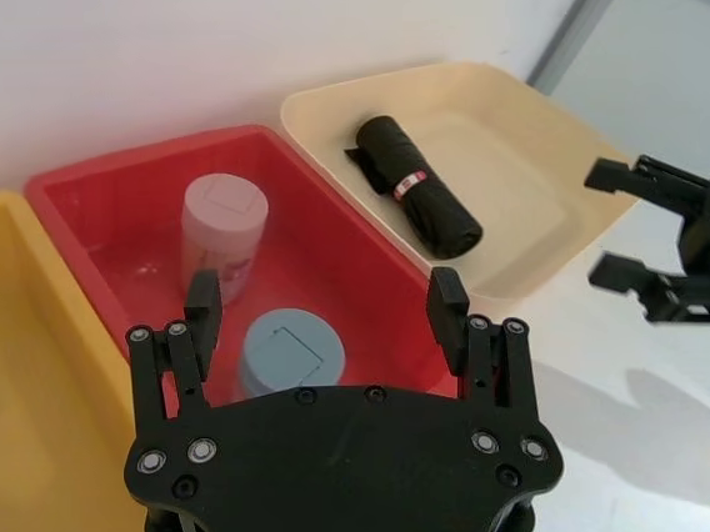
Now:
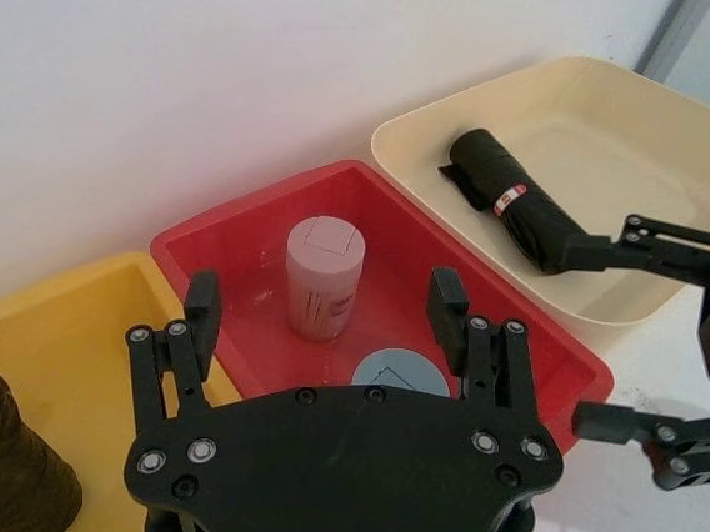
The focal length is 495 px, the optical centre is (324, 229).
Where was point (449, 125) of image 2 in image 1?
[357, 108]
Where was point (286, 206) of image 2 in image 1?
[187, 163]
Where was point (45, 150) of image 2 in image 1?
out of view
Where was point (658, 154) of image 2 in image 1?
[538, 160]
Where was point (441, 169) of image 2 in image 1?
[347, 151]
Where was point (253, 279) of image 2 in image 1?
[142, 238]
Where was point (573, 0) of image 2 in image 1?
[479, 8]
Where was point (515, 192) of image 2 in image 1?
[415, 178]
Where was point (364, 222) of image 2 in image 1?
[268, 186]
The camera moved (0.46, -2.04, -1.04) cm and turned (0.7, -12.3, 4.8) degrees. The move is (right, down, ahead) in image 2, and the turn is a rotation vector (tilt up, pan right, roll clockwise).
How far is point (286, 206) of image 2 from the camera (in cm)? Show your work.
Match in image 1: (187, 163)
Lens distortion: small
Corrected for the turn = (187, 163) rotated by (-0.7, 12.3, -4.8) degrees = (292, 178)
Parallax in y = 178 - 206 = -28 px
Pixels from centre = 178 - 229 = -51 px
Depth = (focal length × move down - pixels from centre × move ahead) / parallax = (495 × (-2.04) - (-51) × (-1.04)) / (-28) = (-1009.8 - 53.04) / (-28) = -1062.84 / (-28) = 38.0 cm
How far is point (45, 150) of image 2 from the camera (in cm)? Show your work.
Match in image 1: out of view, so can't triangulate
Depth by eye ≈ 28.4 cm
